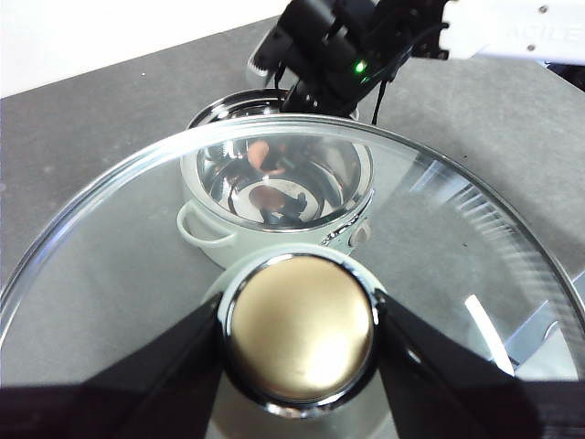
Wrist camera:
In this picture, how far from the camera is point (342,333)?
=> ~4.1 in
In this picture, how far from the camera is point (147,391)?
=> ~3.0 in
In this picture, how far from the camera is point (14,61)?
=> ~26.1 in
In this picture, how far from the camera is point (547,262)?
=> ~6.7 in
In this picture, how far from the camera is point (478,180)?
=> ~7.3 in
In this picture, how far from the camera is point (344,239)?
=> ~20.2 in
